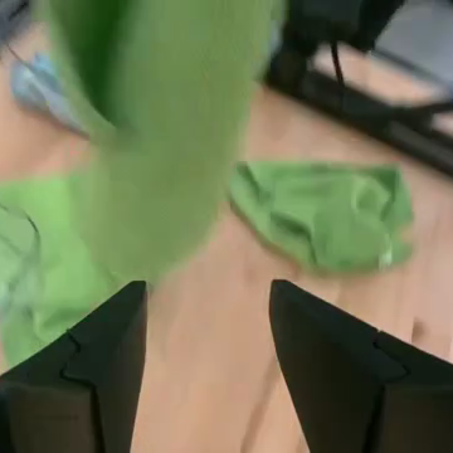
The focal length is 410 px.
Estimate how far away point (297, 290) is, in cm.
9.8
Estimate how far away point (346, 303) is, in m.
0.467
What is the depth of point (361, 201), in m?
0.455
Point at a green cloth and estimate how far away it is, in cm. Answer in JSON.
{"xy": [327, 212], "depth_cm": 46.7}
